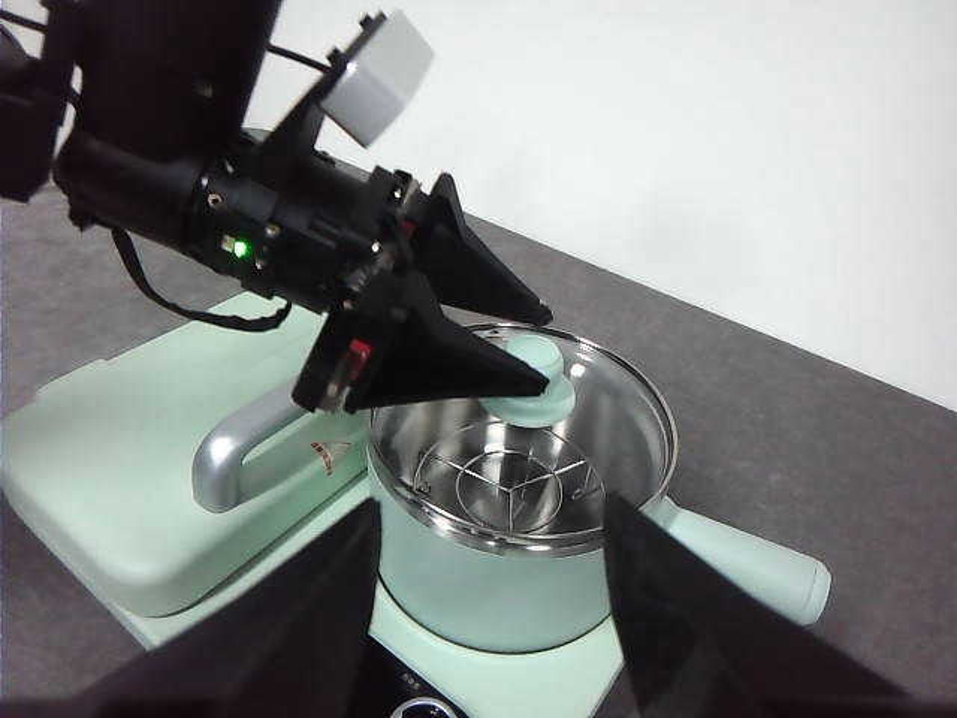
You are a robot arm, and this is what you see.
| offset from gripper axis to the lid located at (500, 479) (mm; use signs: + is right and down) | [5, 131] |
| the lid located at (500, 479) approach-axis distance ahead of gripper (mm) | 228 |
